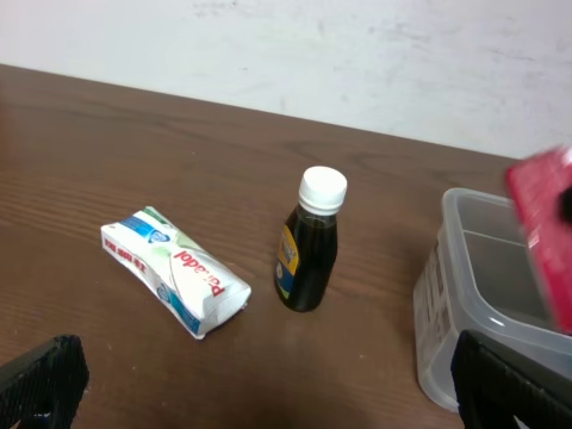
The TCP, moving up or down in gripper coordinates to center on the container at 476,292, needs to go 5.2 cm down.
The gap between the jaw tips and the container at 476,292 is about 15.4 cm.
